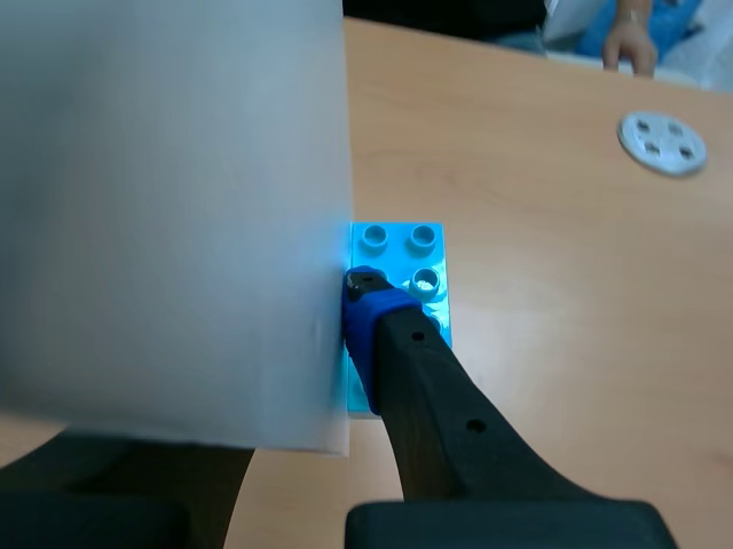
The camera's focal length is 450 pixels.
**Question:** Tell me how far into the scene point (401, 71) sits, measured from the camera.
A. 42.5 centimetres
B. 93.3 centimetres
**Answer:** A

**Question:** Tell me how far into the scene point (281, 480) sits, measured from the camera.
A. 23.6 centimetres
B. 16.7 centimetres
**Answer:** A

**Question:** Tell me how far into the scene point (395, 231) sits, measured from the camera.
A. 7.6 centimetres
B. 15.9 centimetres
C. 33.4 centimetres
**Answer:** B

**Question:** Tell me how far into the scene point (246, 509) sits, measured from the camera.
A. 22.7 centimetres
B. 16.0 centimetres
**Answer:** A

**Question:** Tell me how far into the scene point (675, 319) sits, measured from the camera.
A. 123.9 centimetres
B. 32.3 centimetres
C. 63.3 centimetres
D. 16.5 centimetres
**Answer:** B

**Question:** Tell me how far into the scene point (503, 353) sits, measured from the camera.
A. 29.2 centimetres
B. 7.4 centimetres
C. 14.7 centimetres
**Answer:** A

